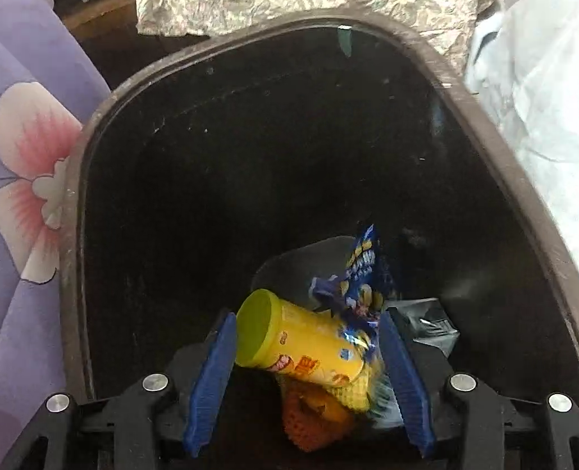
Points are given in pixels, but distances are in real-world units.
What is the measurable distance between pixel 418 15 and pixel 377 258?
0.448m

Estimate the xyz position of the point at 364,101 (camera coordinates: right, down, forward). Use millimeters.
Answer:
(50, -90, 217)

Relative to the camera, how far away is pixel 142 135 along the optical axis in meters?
0.207

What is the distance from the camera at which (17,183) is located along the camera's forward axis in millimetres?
157

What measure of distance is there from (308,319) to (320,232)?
0.517 feet

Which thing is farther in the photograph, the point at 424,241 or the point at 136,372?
the point at 424,241

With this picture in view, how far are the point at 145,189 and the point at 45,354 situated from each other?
0.128 m

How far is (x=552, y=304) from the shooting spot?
0.333 feet

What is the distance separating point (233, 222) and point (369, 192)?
135 millimetres

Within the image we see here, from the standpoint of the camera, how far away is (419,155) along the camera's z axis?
190 mm

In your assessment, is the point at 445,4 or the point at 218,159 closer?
the point at 218,159

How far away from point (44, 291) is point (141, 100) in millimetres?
127

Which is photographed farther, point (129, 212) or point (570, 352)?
point (129, 212)

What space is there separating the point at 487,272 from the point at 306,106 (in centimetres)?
16.3

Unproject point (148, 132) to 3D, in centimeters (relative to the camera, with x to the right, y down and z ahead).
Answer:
(-9.4, -6.7, 21.0)

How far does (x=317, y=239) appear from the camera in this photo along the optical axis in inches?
17.33

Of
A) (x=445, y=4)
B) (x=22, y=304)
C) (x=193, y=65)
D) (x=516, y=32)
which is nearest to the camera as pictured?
(x=22, y=304)

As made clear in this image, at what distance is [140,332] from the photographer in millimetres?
177

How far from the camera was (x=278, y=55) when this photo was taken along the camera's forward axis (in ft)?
0.646

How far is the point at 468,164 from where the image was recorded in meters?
0.141

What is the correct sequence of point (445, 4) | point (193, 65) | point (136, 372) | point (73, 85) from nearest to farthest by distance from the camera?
point (136, 372), point (193, 65), point (73, 85), point (445, 4)

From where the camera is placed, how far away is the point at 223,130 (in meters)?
0.238

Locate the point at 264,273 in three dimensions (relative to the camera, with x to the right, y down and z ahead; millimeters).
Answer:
(-32, 49, 442)
